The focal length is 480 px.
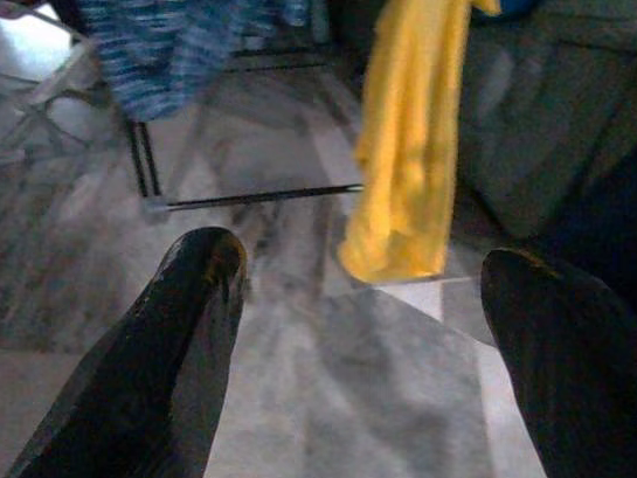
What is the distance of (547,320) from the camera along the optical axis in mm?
74

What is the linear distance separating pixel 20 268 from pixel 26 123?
1.697 feet

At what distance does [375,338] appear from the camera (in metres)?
0.865

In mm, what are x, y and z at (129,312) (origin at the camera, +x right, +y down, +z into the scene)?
(-28, 11, 70)

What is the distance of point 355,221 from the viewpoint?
564mm

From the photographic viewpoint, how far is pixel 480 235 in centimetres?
102.6

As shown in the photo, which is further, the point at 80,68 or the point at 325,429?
the point at 80,68

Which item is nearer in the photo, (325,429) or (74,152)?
(325,429)

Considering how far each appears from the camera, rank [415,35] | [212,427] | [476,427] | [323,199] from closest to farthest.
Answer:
1. [212,427]
2. [415,35]
3. [476,427]
4. [323,199]

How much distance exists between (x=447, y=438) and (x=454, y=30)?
0.598 m

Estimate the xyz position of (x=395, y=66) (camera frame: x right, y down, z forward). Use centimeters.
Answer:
(7.6, -17.0, 45.9)

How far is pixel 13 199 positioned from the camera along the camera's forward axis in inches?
43.41

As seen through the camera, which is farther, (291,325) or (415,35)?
(291,325)

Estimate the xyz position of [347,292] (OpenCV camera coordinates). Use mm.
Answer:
(58, 106, 932)

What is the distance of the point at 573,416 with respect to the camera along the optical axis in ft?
0.222

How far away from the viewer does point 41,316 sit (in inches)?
35.40

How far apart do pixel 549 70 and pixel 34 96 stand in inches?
42.81

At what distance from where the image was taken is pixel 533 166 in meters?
0.856

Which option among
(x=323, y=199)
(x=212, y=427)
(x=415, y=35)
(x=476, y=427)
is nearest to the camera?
(x=212, y=427)

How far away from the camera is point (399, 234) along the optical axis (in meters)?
0.621

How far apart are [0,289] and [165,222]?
33.2cm

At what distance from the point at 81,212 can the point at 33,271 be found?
171 millimetres

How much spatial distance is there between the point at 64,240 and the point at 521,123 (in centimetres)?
95.0
